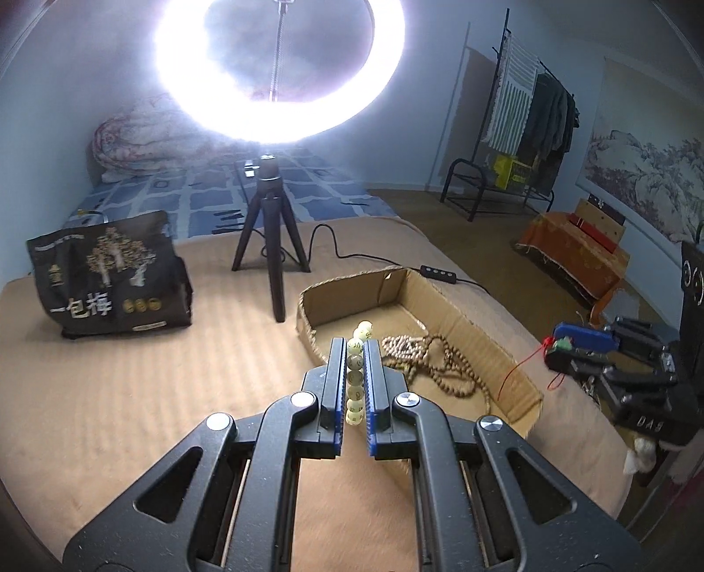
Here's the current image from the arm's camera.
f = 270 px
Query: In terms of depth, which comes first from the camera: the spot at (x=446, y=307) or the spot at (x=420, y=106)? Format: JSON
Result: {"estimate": "spot at (x=446, y=307)"}
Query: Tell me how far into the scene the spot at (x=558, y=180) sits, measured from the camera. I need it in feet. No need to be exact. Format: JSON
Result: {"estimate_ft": 8}
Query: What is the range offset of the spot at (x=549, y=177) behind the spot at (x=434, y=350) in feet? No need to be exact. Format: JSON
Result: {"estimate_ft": 5}
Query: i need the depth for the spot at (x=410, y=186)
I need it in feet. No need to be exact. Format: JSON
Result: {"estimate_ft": 7}
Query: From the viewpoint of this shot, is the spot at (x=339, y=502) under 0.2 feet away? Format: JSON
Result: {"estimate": false}
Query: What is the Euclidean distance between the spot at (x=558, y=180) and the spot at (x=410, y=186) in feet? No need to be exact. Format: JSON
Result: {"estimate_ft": 6}
